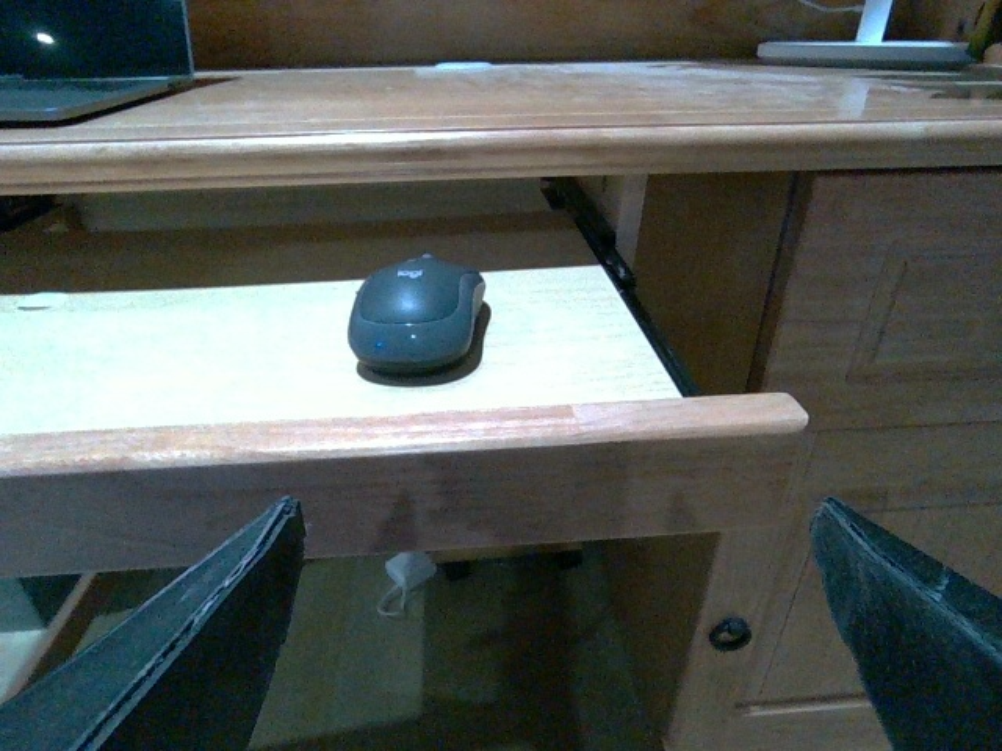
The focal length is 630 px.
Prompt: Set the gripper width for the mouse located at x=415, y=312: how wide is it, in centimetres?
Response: 5.4

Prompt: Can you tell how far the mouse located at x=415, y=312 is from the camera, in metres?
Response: 0.264

